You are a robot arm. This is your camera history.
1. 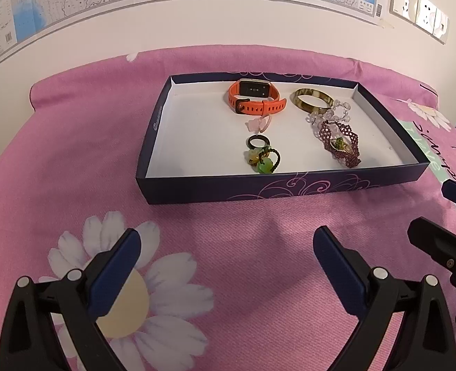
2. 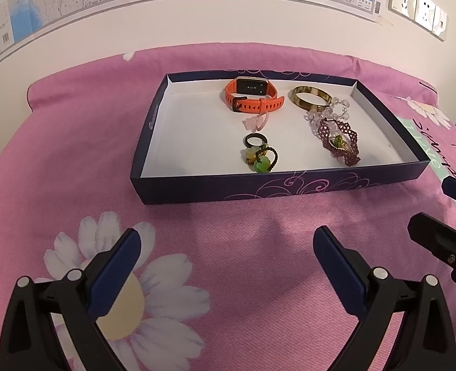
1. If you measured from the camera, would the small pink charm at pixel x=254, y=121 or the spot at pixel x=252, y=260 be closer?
Of the small pink charm at pixel x=254, y=121 and the spot at pixel x=252, y=260, the shallower in depth is the spot at pixel x=252, y=260.
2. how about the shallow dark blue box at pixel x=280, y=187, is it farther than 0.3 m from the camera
No.
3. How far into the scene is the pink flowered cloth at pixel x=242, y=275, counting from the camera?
The depth of the pink flowered cloth at pixel x=242, y=275 is 0.131 m.
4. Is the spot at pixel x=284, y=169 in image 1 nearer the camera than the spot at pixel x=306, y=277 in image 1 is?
No.
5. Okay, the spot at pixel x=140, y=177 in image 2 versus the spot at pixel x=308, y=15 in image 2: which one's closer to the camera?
Of the spot at pixel x=140, y=177 in image 2 and the spot at pixel x=308, y=15 in image 2, the one in front from the camera's view is the spot at pixel x=140, y=177 in image 2.
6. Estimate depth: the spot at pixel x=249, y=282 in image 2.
Judging by eye, the spot at pixel x=249, y=282 in image 2 is 0.128 m from the camera.
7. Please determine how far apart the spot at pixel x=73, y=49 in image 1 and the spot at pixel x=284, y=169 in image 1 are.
The 3D distance between the spot at pixel x=73, y=49 in image 1 and the spot at pixel x=284, y=169 in image 1 comes to 0.441 m.
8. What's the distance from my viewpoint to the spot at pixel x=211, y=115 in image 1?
The z-distance from the camera to the spot at pixel x=211, y=115 in image 1 is 0.239 m.
